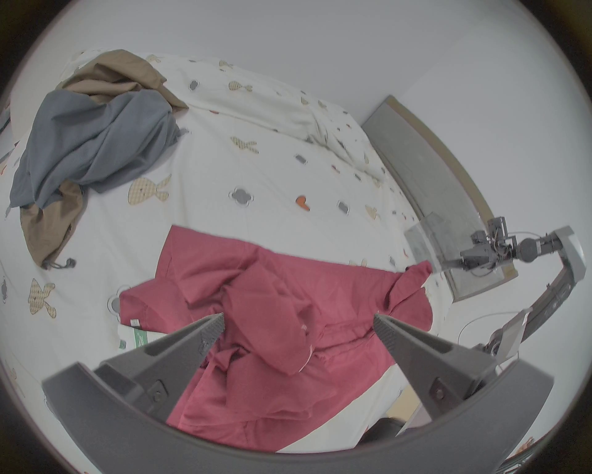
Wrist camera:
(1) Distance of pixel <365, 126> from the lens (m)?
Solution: approximately 1.163 m
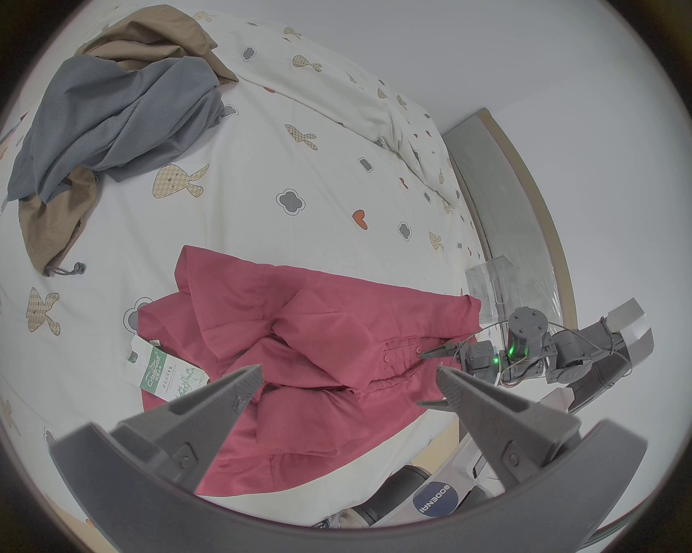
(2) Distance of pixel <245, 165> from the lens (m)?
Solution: approximately 0.240 m
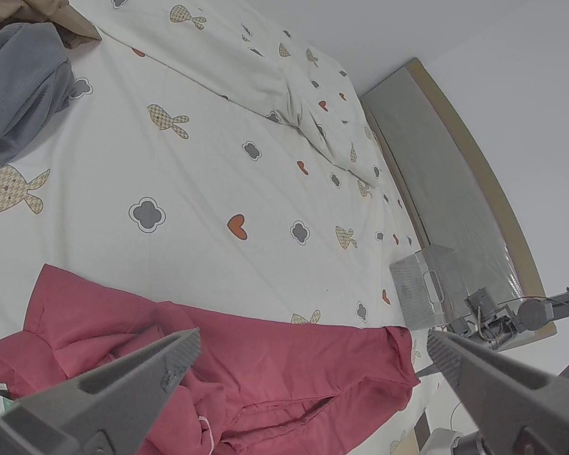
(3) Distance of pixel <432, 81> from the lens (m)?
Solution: approximately 1.029 m
